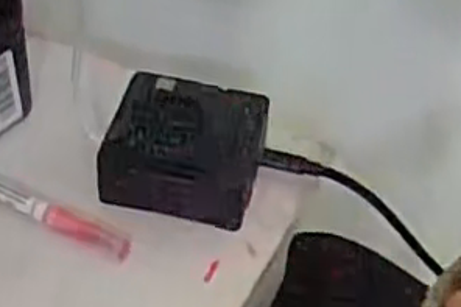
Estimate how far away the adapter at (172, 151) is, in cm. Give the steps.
Edges: (104, 133), (259, 167)
Actual size ≈ 8.3 cm
Size in the image = √((259 − 104)² + (167 − 133)²) = 159 px
Focal length ≈ 940 px
Distance = focal length × actual size / size in the image = 940 × 8.3 / 159 = 49.1 cm
